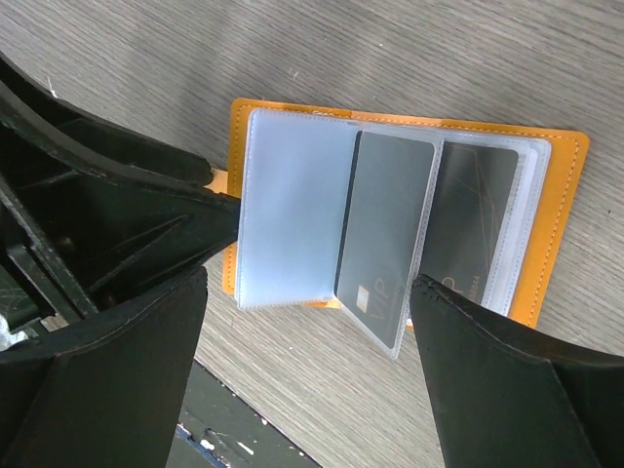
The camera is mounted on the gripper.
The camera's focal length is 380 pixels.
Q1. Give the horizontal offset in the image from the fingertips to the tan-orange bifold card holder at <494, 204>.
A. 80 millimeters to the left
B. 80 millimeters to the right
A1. B. 80 millimeters to the right

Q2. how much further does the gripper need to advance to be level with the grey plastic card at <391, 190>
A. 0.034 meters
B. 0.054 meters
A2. A. 0.034 meters

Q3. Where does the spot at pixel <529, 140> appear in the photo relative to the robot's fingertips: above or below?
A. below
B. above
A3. B. above

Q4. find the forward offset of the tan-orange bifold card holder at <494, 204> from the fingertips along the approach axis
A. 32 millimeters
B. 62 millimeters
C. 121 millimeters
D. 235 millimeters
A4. A. 32 millimeters

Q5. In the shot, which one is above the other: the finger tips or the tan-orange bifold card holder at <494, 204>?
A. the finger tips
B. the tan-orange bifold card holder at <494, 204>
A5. B. the tan-orange bifold card holder at <494, 204>

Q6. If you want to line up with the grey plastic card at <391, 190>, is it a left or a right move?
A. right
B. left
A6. A. right

